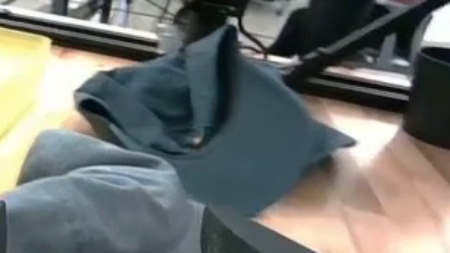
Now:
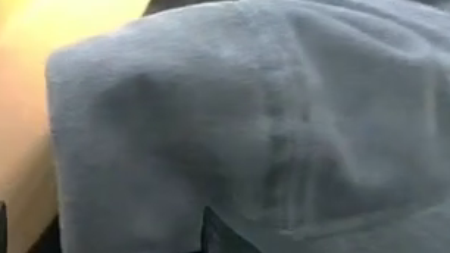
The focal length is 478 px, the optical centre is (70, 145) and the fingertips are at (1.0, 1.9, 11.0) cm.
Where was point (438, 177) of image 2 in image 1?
[161, 241]
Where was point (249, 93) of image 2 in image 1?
[57, 214]
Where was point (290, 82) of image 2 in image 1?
[74, 206]
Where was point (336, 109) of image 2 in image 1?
[100, 216]
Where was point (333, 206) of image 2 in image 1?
out of view
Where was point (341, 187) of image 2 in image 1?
[115, 251]
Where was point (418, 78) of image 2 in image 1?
[134, 197]
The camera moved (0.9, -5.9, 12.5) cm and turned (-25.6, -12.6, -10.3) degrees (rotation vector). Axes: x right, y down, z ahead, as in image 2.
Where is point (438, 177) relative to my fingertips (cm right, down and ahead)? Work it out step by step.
Match in image 1: (161, 241)
Lens distortion: small
Without the rotation = (161, 241) rotated by (25.6, 12.6, 10.3) degrees = (278, 49)
Shift in x = 278 − 438 = -160 px
Pixels from centre = 278 − 70 = 208 px
Depth = (focal length × move right − pixels from centre × move ahead) ÷ shift = (478 × 0.9 − 208 × 12.5) ÷ (-160) = (430.2 − 2600) ÷ (-160) = -2169.8 ÷ (-160) = 13.6 cm
Right of the camera = (x − centre x) × depth ÷ focal length = (438 − 70) × 13.6 ÷ 478 = 10.5 cm
Down from the camera = (y − centre y) × depth ÷ focal length = (177 − 145) × 13.6 ÷ 478 = 0.9 cm
From the fingertips = (right, down, depth) − fingertips = (10.5, 0.9, 13.6) − (1.0, 1.9, 11.0) = (9.5, -1.0, 2.6) cm
If I closed now, would that point be between the fingertips? no
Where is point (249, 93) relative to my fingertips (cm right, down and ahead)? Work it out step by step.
Match in image 1: (57, 214)
Lens distortion: small
Without the rotation = (57, 214) rotated by (25.6, 12.6, 10.3) degrees = (173, 1)
Shift in y = 1 − 93 = -92 px
Pixels from centre = 1 − 145 = -144 px
Depth = (focal length × move down − pixels from centre × move ahead) ÷ shift = (478 × (-5.9) − (-144) × 12.5) ÷ (-92) = (-2820.2 − (-1800)) ÷ (-92) = -1020.2 ÷ (-92) = 11.1 cm
Right of the camera = (x − centre x) × depth ÷ focal length = (249 − 70) × 11.1 ÷ 478 = 4.2 cm
Down from the camera = (y − centre y) × depth ÷ focal length = (93 − 145) × 11.1 ÷ 478 = -1.2 cm
From the fingertips = (right, down, depth) − fingertips = (4.2, -1.2, 11.1) − (1.0, 1.9, 11.0) = (3.2, -3.1, 0.1) cm
If I closed now, would that point be between the fingertips? no
